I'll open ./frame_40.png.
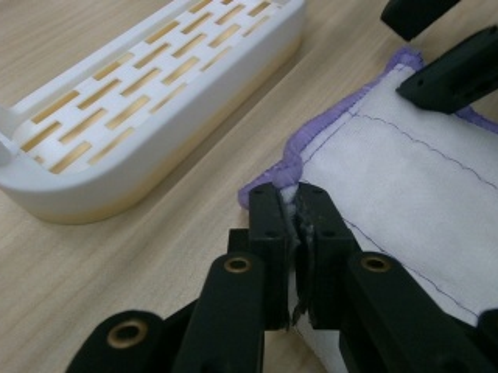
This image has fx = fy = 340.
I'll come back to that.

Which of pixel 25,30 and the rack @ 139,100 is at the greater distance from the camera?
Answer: Pixel 25,30.
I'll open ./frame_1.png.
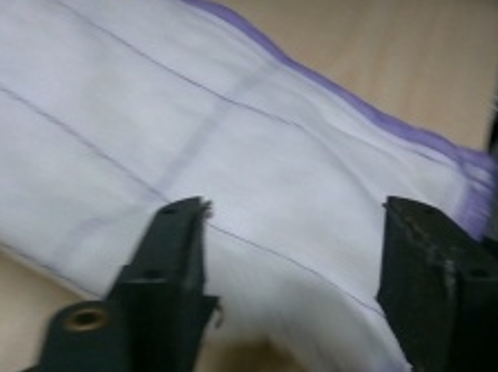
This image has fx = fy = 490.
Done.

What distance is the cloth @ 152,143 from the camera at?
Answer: 17.0 centimeters.
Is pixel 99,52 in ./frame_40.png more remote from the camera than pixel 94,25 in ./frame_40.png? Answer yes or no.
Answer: No.
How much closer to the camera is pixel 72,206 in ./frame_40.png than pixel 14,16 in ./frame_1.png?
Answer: 8.2 centimeters.
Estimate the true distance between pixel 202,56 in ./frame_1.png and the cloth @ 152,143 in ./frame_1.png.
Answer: 5.1 centimeters.
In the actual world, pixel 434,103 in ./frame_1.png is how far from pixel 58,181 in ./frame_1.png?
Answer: 15.3 centimeters.
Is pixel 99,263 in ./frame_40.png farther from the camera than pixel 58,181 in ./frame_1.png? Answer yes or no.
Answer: No.
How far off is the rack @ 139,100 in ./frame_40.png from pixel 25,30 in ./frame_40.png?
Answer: 10.5 centimeters.
